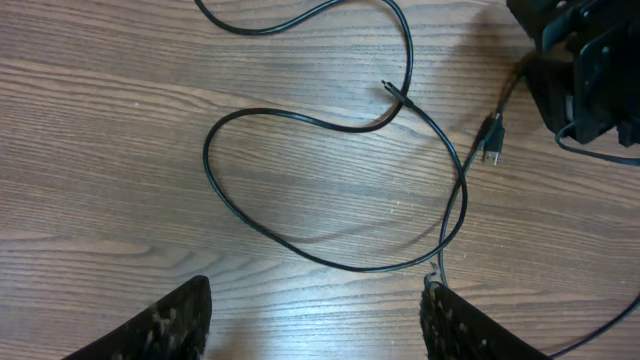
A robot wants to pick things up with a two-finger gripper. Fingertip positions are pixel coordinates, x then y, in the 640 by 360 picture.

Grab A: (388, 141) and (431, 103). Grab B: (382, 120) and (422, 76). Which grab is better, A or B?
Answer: B

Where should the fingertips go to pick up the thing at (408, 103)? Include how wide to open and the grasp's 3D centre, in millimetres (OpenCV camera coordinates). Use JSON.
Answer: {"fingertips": [[391, 111], [413, 86]], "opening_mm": 32, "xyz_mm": [80, -80, 319]}

